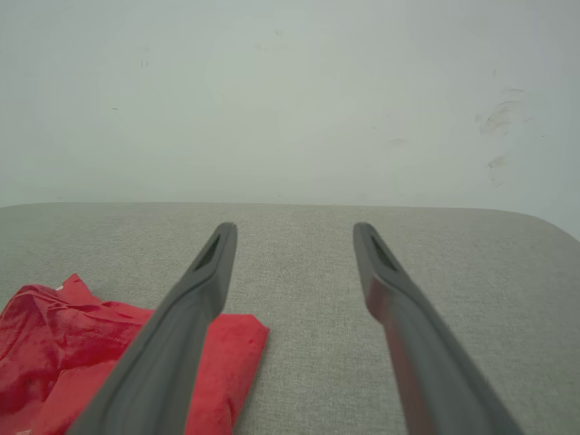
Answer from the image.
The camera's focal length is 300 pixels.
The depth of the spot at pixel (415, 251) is 0.362 m.
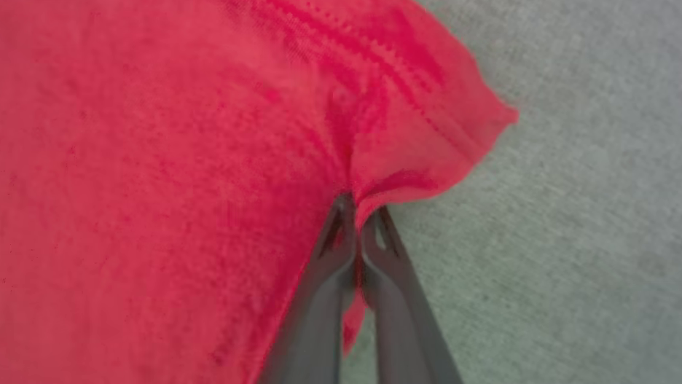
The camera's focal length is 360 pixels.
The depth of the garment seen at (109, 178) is 0.105 m.
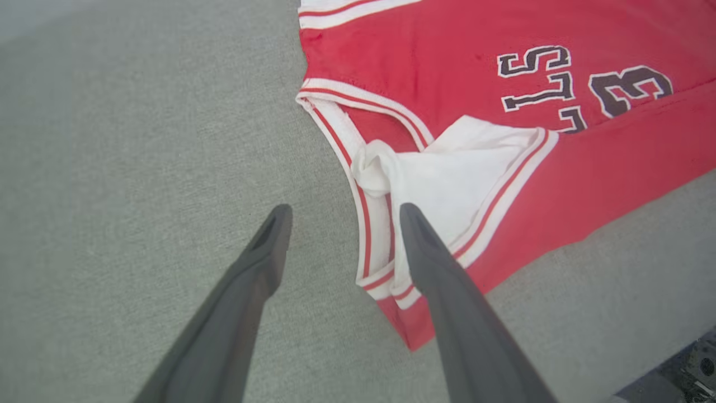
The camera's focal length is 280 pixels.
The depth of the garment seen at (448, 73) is 0.223 m.
